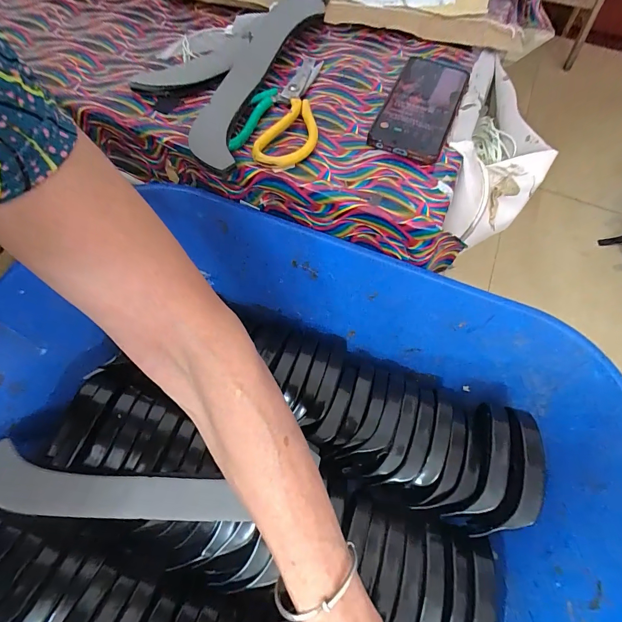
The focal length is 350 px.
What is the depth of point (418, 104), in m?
0.39
